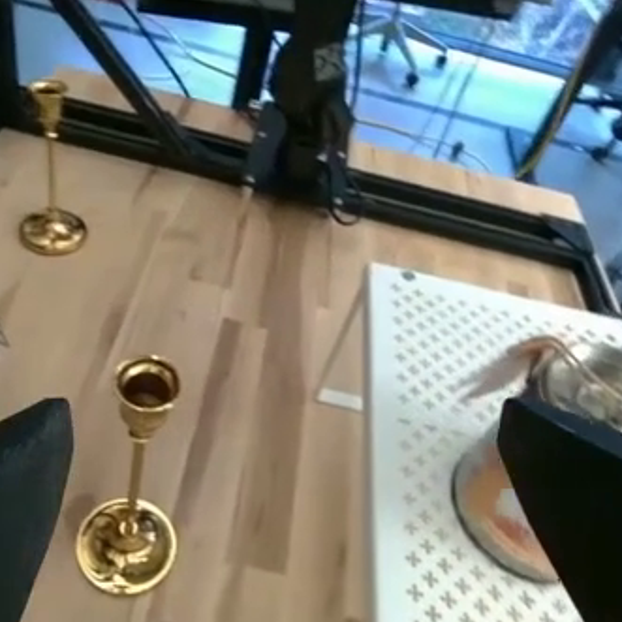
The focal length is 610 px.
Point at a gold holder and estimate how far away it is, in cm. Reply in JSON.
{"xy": [51, 228], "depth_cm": 61.3}
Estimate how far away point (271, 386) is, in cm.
54.3
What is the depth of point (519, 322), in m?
0.421
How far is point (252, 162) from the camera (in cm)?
73.7
